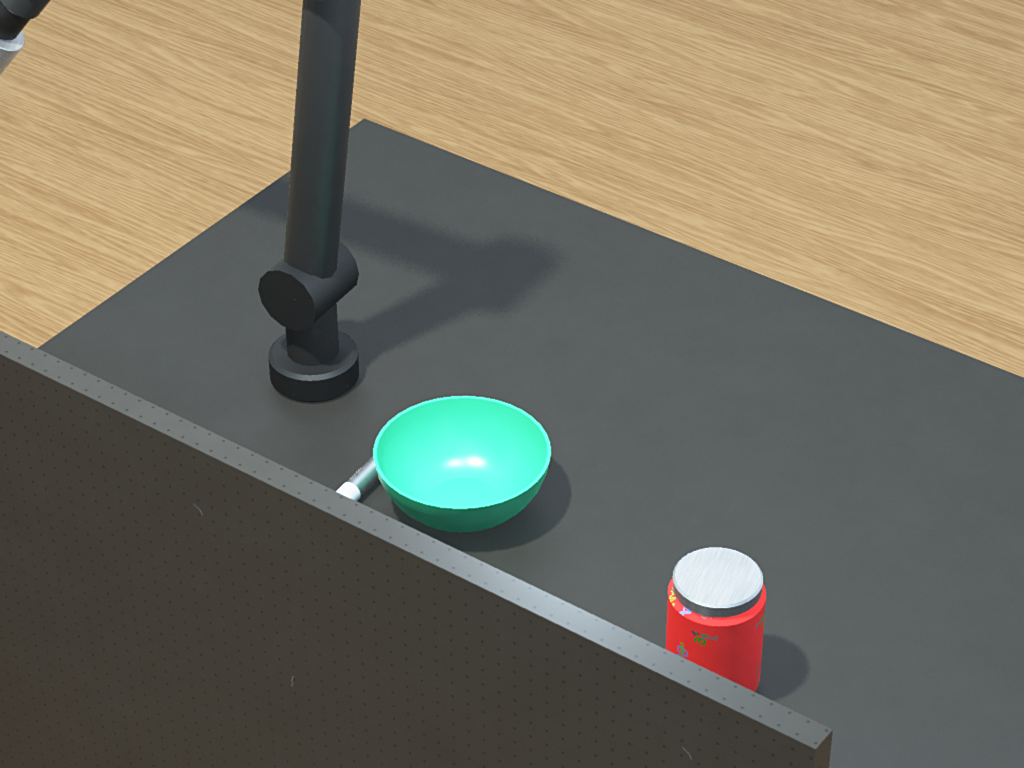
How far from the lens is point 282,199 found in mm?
3010

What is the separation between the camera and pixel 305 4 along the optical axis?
2.437 meters

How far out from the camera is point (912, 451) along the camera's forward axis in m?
2.648

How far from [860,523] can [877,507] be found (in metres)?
0.030

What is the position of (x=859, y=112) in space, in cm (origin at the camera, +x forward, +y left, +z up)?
(453.4, -59.4, 46.4)

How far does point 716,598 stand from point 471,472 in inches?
15.81

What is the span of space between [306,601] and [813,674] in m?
0.735

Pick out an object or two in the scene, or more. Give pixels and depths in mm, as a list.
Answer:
- jar (718, 613): 2290 mm

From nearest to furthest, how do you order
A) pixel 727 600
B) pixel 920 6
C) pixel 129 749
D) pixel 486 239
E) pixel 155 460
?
1. pixel 155 460
2. pixel 129 749
3. pixel 727 600
4. pixel 486 239
5. pixel 920 6

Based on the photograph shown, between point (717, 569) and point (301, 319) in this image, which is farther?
point (301, 319)

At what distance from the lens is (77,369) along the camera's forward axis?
1.856 metres

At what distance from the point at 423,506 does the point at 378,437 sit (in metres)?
0.108

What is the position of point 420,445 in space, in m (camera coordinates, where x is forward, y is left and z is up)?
(2.613, 0.090, -0.061)

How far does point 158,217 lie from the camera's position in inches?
168.97

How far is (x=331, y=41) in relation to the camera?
2.446m

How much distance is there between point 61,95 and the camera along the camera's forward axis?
4590 mm

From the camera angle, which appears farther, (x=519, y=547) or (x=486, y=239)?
(x=486, y=239)

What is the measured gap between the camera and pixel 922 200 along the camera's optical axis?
170.10 inches
